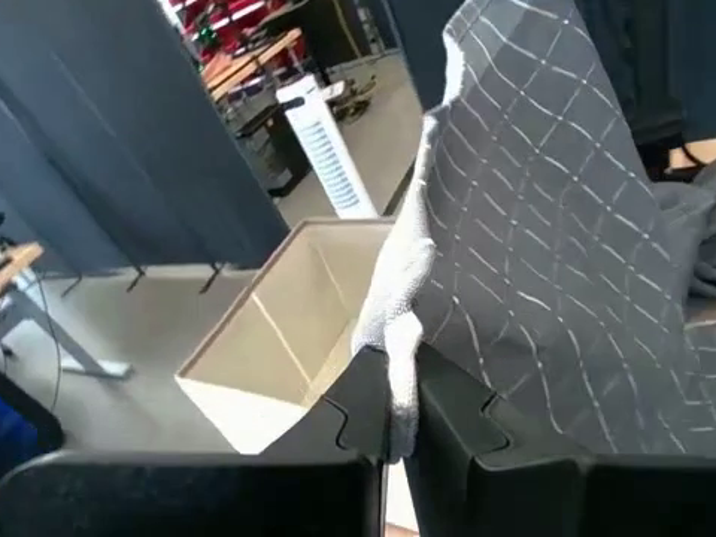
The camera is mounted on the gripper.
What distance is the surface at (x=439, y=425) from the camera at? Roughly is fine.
7 centimeters

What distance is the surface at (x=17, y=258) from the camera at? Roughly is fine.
163 centimeters

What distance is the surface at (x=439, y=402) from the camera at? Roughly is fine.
7 centimeters

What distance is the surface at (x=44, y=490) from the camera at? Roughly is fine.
3 centimeters

